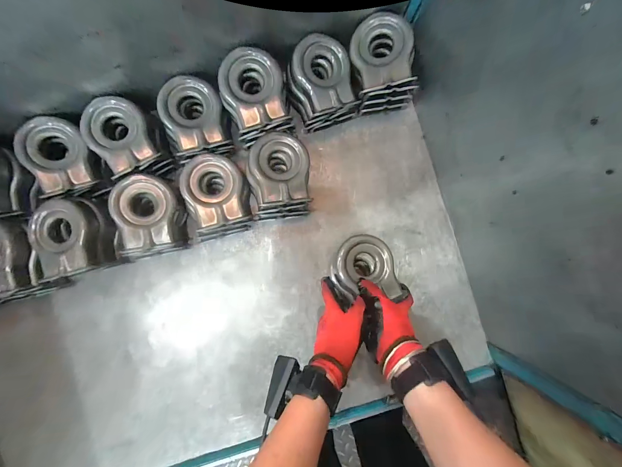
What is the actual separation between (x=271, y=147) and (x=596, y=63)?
1.215 feet

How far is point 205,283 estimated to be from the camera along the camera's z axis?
52.0 centimetres

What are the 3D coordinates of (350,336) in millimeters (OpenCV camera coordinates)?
(51, 136, 367)

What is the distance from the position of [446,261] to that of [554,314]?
0.602ft

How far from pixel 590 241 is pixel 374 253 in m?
0.258

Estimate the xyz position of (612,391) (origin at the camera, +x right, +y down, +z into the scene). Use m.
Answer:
(0.326, 0.171, 0.303)

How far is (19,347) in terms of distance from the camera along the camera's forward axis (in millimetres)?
496

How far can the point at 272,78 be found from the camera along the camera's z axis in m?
0.431

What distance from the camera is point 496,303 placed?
0.461 m

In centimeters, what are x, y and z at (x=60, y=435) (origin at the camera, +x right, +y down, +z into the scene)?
(-44.9, 36.1, 49.9)

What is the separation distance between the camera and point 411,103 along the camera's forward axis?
517 millimetres

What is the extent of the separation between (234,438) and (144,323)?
0.262 m

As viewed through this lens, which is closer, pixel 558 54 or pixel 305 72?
pixel 558 54

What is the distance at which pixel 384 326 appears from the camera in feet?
1.241

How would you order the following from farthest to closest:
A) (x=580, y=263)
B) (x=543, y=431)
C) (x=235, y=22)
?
(x=543, y=431) → (x=235, y=22) → (x=580, y=263)

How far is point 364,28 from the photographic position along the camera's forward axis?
0.436 metres

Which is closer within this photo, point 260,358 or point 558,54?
point 558,54

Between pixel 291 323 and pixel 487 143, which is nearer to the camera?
pixel 487 143

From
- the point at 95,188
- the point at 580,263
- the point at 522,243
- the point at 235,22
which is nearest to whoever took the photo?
the point at 580,263

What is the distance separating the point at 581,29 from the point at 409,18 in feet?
0.934

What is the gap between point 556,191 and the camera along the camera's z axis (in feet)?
0.965

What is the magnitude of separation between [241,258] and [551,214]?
0.457 metres

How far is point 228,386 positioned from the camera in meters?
0.506
